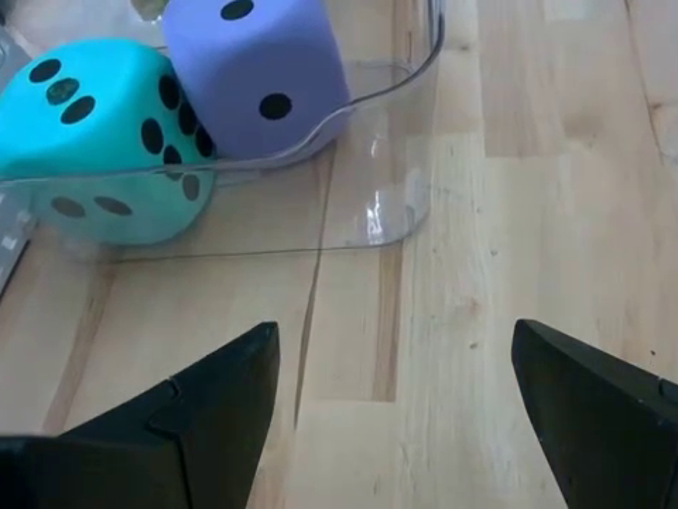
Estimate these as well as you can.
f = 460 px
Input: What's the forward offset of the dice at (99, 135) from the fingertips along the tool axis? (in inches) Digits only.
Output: 4.3
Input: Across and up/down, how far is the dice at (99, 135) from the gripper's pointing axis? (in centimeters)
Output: left 12.4 and up 3.9
